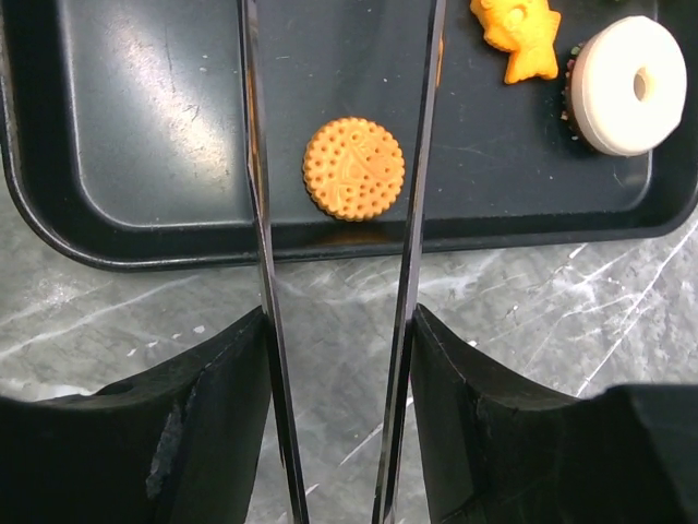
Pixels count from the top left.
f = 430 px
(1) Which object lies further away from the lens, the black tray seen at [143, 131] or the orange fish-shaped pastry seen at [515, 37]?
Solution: That's the orange fish-shaped pastry.
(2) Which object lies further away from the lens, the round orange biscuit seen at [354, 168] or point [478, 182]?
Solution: That's point [478, 182].
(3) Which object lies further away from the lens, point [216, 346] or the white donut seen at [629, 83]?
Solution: That's the white donut seen at [629, 83].
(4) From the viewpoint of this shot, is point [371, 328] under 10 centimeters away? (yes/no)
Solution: No.
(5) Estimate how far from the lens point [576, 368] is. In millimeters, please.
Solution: Approximately 265 millimeters.
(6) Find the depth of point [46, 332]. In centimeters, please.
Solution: About 17.6 centimeters from the camera.
